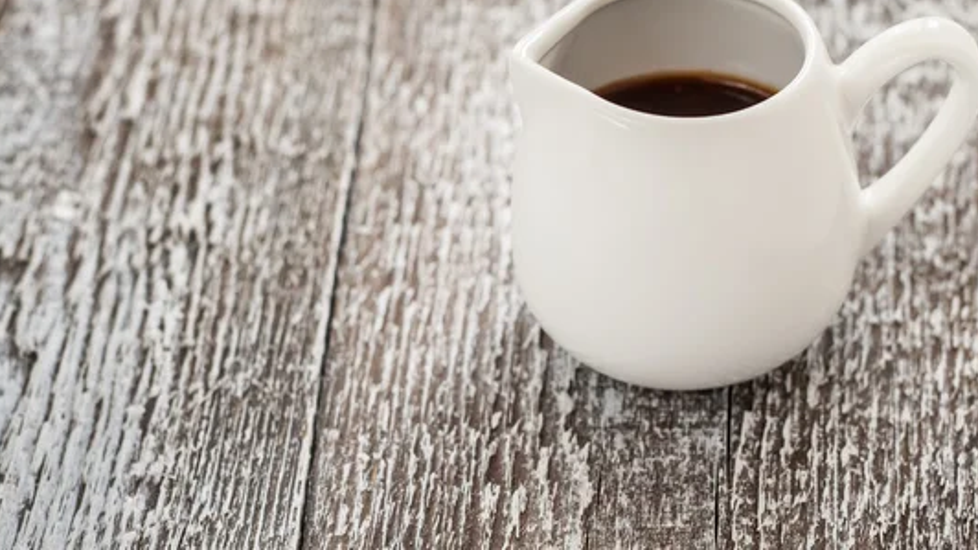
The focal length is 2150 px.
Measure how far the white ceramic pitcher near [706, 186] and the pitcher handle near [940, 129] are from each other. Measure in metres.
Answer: 0.06 meters.
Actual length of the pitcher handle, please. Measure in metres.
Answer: 0.05 meters.
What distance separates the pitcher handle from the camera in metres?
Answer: 0.42 meters.
